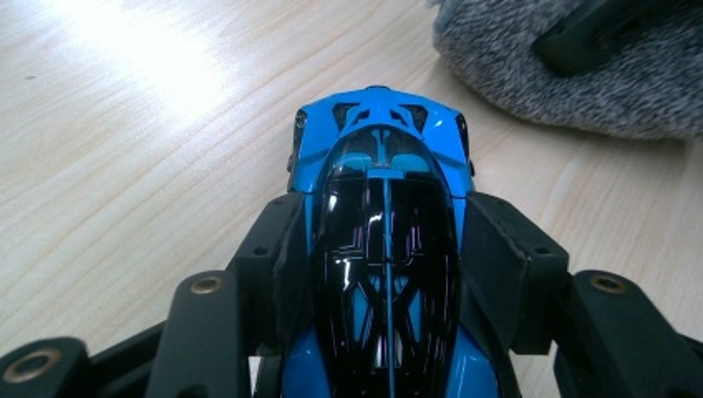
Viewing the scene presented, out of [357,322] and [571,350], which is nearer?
[571,350]

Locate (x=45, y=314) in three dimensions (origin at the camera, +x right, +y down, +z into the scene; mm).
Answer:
(-106, 40, 124)

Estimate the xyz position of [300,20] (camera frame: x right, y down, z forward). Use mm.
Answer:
(-30, -106, 213)

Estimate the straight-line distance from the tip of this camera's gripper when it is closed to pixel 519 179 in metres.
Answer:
0.08

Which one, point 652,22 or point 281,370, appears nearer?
point 281,370

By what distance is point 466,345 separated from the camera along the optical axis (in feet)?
0.27

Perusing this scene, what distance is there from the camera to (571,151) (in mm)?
164

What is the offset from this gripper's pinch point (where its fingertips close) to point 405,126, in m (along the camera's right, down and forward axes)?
(0.010, -0.034, 0.017)

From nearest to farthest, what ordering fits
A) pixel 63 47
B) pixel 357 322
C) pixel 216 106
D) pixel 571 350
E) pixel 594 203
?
1. pixel 571 350
2. pixel 357 322
3. pixel 594 203
4. pixel 216 106
5. pixel 63 47

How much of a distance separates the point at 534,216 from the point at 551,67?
0.196ft

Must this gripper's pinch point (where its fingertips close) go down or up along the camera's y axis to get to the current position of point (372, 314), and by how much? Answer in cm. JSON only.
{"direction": "down", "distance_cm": 1.9}

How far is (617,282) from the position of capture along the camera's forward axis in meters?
0.06

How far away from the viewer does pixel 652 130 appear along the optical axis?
0.462ft

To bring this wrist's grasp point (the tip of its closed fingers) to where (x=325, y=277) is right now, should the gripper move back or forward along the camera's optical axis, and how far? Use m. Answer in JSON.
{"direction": "back", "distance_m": 0.026}

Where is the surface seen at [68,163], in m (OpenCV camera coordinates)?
(-0.125, -0.016, 0.157)

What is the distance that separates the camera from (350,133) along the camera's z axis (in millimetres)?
127

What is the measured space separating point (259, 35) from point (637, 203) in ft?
0.67

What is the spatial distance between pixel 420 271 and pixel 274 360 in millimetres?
39

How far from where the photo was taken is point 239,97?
0.18 meters

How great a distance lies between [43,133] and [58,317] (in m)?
0.09

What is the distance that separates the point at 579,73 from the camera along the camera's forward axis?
0.470 feet

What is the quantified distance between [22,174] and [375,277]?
16.5 centimetres

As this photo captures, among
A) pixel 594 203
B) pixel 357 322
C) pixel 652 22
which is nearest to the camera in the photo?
pixel 357 322

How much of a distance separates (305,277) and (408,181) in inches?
1.48

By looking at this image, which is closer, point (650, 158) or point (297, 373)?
point (297, 373)

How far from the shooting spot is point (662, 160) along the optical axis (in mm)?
162

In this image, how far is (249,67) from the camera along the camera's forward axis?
0.628 feet
